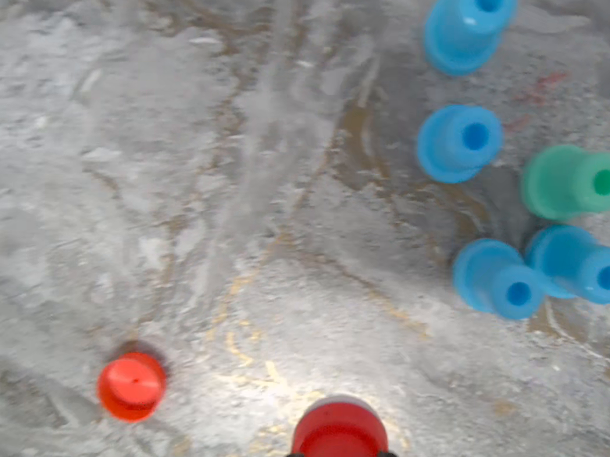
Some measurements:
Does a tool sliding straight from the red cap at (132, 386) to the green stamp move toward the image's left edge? No
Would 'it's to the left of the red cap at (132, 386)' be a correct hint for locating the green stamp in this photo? No
